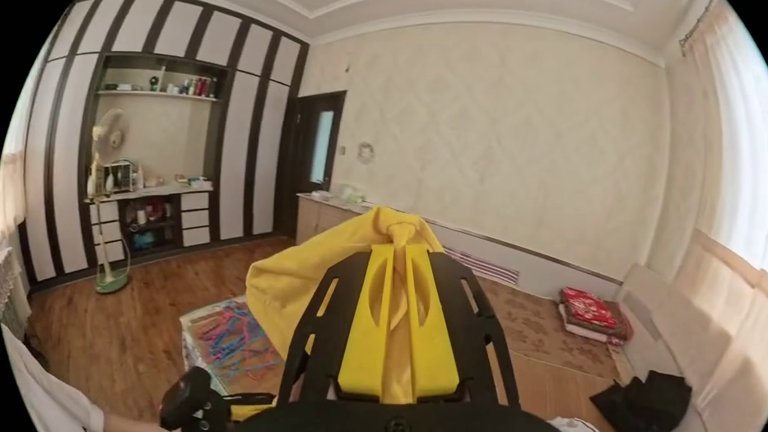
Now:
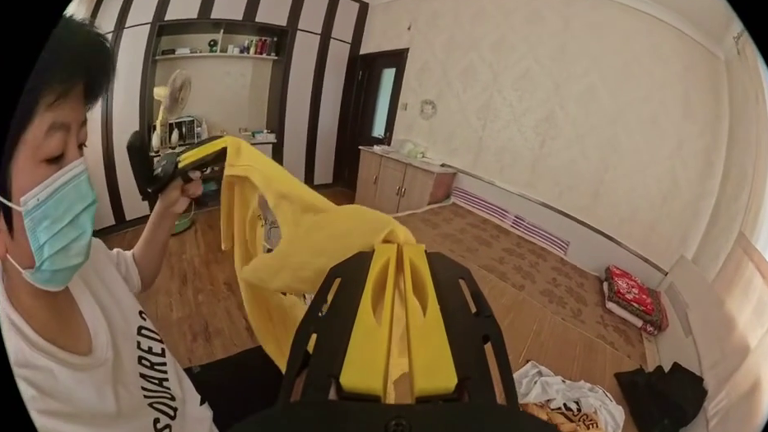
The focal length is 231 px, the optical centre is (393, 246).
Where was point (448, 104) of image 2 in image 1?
[386, 147]
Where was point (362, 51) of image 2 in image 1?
[301, 94]
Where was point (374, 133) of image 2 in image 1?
[313, 179]
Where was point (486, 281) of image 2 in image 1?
hidden
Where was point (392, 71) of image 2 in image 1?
[330, 114]
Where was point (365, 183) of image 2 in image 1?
[304, 231]
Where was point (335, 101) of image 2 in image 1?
[273, 146]
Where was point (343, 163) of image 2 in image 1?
[282, 211]
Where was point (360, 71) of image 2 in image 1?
[299, 114]
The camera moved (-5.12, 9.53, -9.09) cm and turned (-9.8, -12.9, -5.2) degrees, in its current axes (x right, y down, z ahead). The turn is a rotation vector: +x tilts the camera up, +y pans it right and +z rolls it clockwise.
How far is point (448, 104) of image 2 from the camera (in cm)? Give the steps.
In image 1: (386, 147)
Lens distortion: too large to triangulate
Depth ≈ 244.1 cm
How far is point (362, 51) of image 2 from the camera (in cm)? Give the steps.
In image 1: (301, 94)
Lens distortion: too large to triangulate
Depth ≈ 300.8 cm
